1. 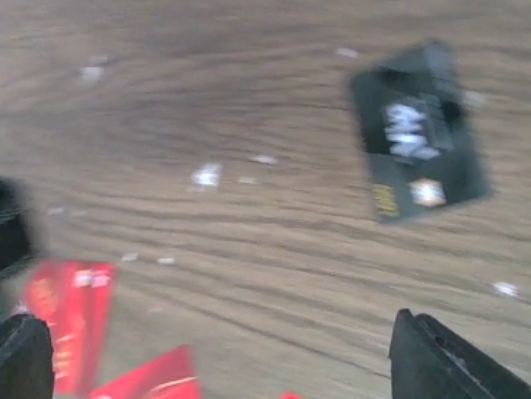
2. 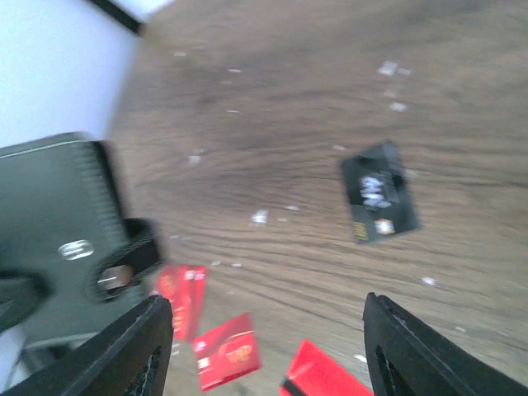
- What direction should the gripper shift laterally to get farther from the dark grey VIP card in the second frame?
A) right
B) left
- B
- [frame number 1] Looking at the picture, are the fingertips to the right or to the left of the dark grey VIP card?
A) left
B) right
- A
